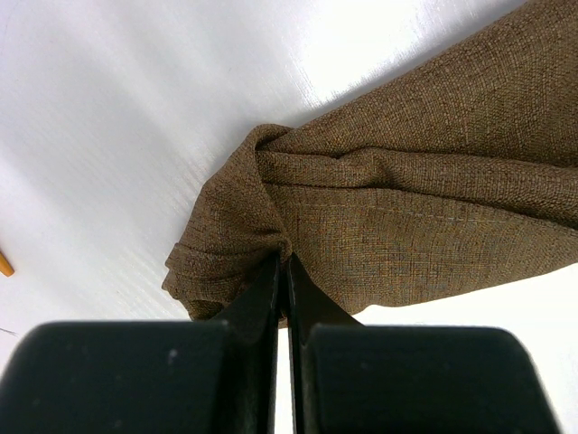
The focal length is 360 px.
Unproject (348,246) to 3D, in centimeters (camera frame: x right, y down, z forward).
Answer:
(2.3, 1.1, 14.1)

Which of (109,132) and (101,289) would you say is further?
(101,289)

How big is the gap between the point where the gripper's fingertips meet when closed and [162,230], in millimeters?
53

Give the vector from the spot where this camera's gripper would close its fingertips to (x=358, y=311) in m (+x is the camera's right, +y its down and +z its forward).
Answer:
(0.034, 0.023, 0.009)

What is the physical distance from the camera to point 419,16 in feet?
0.395

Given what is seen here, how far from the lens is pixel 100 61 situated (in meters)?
0.123

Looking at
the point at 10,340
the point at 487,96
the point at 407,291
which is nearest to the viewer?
the point at 487,96

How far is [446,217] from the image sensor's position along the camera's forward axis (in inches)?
4.98

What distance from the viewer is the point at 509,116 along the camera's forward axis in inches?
4.82

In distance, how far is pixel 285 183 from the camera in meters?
0.131

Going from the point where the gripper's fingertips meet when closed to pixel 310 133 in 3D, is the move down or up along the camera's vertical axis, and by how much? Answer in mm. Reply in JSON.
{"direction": "up", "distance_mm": 49}

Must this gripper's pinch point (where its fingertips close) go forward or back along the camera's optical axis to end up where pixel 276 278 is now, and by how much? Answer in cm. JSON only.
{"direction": "back", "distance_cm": 3.5}

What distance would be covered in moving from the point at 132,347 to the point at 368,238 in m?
0.115

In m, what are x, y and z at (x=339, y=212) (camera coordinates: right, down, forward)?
(0.018, -0.003, 0.133)

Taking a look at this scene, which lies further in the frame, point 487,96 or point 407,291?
point 407,291

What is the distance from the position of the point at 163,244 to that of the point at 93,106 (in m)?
0.060

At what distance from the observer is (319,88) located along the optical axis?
0.129 meters

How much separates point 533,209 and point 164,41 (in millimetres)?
140

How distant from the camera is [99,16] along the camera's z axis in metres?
0.118

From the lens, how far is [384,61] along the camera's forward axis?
4.96 inches

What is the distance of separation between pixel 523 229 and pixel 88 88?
16.3 centimetres

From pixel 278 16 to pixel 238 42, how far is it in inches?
0.63

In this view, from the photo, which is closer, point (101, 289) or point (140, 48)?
point (140, 48)

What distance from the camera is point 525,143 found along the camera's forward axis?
12.8cm

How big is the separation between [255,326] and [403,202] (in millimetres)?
76

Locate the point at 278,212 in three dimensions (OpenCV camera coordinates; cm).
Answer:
(-0.4, -0.2, 13.5)

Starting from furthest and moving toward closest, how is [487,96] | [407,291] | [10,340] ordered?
[10,340] > [407,291] > [487,96]
